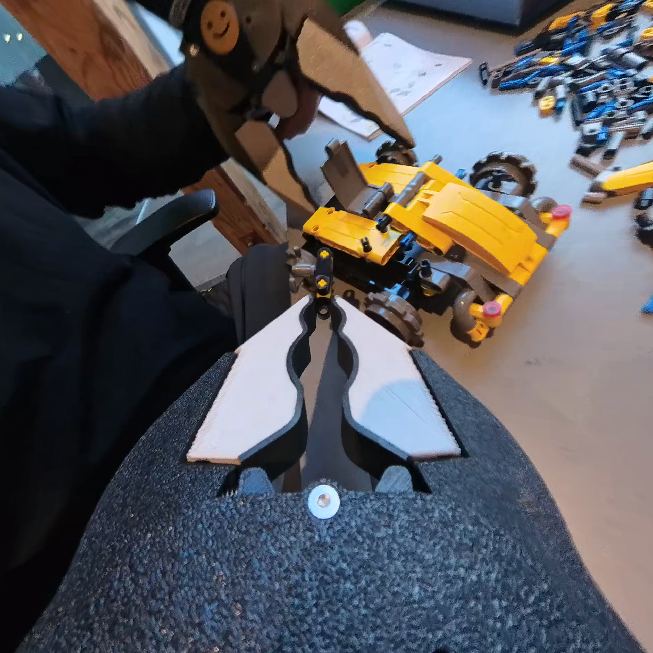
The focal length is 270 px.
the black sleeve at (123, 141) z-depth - 303 millimeters
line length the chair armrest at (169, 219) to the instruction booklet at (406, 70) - 379 millimeters
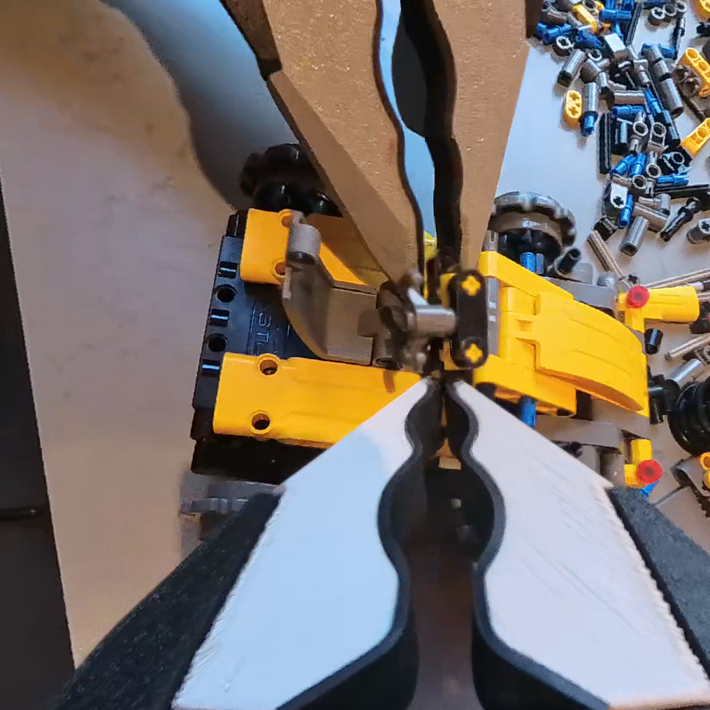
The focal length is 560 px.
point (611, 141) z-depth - 257 millimeters
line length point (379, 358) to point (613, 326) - 72 millimeters
